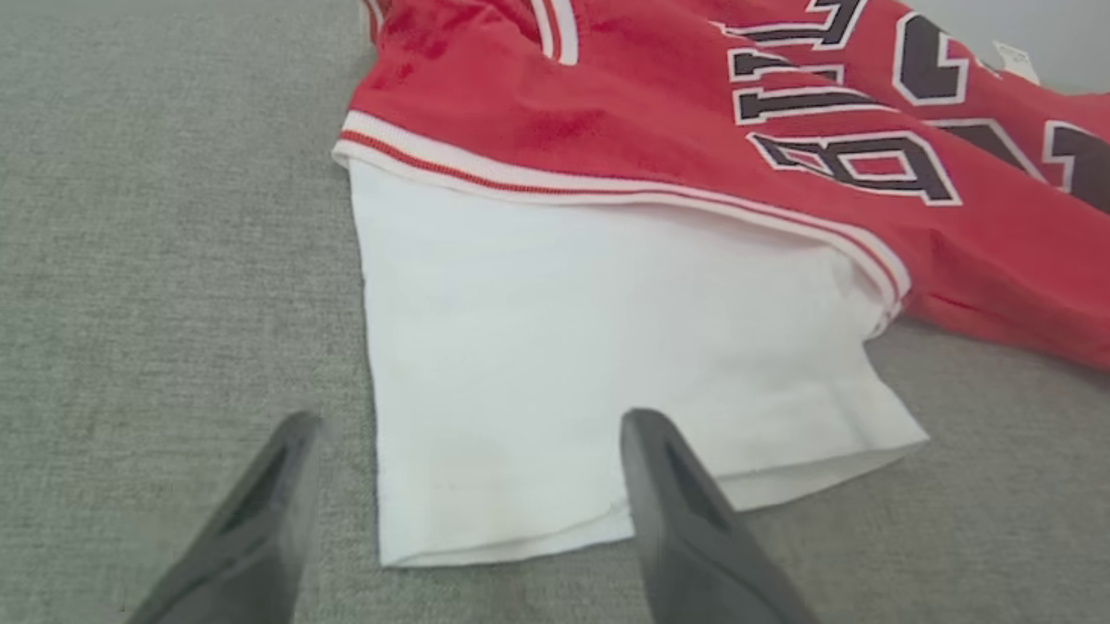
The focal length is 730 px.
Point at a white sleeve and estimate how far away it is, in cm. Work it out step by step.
Position in the image: (586, 337)
Endpoints: (368, 365), (888, 324)
Size in pixels = sqrt((888 - 368)**2 + (365 - 324)**2) = 522 px
Actual size ~ 13.2 cm
Depth = focal length * actual size / size in pixels = 730 * 13.2 / 522 = 18.5 cm
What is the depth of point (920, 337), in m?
0.21
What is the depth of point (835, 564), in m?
0.16
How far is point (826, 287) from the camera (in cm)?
18.1
